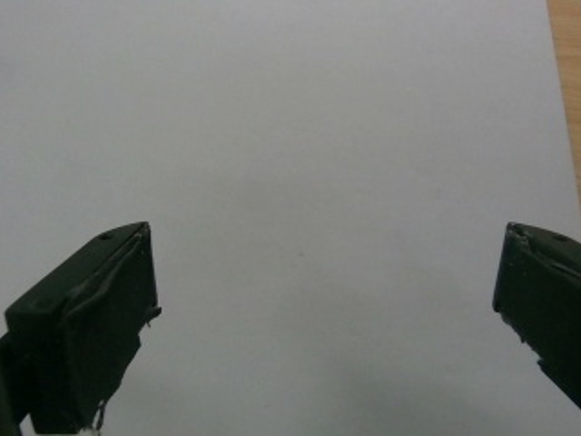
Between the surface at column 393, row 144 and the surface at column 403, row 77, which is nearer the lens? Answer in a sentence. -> Between the surface at column 403, row 77 and the surface at column 393, row 144, the one that comes first in depth is the surface at column 393, row 144.
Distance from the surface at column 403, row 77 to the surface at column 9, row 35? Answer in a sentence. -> The direct distance between the surface at column 9, row 35 and the surface at column 403, row 77 works out to 27.3 cm.
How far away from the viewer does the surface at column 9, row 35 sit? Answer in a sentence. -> From the viewpoint of this photo, the surface at column 9, row 35 is 27.6 cm away.
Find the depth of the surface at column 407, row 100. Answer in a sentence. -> Relative to the camera, the surface at column 407, row 100 sits at a depth of 22.9 cm.
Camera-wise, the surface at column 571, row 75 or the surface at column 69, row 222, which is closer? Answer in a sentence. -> Of the surface at column 571, row 75 and the surface at column 69, row 222, the one in front from the camera's view is the surface at column 69, row 222.
